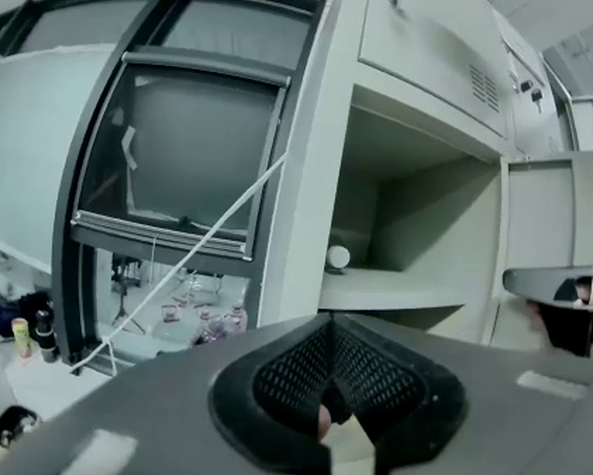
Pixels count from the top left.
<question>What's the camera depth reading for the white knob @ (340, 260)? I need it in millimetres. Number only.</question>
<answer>309</answer>
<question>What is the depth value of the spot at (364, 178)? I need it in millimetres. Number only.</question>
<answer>563</answer>
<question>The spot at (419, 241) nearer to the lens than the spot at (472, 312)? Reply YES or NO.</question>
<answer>NO</answer>
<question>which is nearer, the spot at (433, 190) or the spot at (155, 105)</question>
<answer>spot at (433, 190)</answer>
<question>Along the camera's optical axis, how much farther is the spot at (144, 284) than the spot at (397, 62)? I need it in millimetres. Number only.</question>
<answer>2618</answer>
